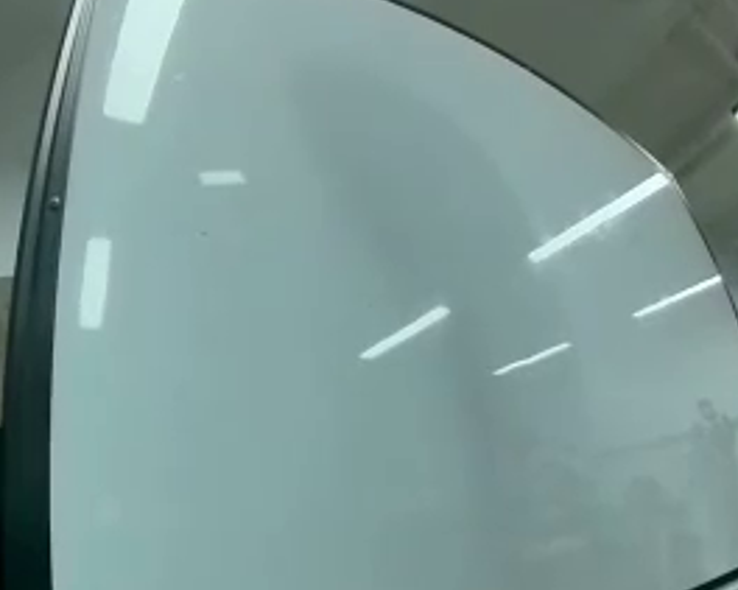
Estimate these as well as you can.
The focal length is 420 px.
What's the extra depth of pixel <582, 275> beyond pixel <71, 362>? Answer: 27.9cm
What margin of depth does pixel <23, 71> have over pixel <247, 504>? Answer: 134.4cm
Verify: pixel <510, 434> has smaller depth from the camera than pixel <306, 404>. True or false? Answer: False
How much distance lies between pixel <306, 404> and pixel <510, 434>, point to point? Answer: 13.9cm
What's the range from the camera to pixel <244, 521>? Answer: 14.9cm
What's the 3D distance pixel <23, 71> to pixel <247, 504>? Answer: 226.1cm
